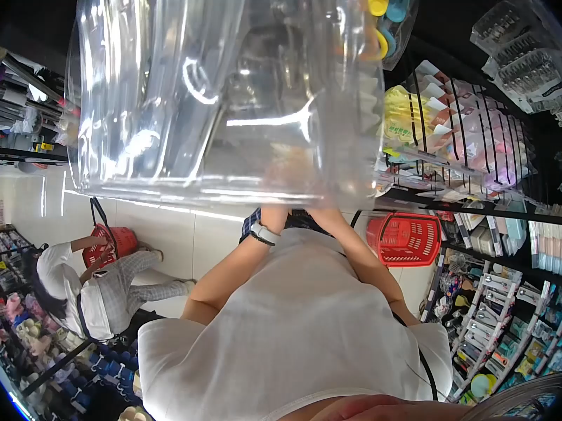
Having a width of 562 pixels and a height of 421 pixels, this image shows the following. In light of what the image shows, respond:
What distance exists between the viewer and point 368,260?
0.403 metres

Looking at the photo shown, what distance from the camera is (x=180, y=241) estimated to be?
152.4 centimetres

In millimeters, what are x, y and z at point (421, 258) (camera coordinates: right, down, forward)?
(967, 335, 1240)

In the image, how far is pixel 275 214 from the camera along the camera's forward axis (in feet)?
1.210

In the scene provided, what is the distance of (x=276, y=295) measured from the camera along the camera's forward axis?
26.3cm

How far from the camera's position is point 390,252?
1.316 meters

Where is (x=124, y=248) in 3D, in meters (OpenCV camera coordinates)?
(-1.109, 0.272, 1.219)

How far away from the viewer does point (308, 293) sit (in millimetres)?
268

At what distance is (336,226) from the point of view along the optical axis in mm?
414

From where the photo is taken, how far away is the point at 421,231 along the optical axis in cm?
134.8

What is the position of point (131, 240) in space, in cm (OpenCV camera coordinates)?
(-112.5, 22.6, 133.0)

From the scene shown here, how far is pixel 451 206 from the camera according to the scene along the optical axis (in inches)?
43.10
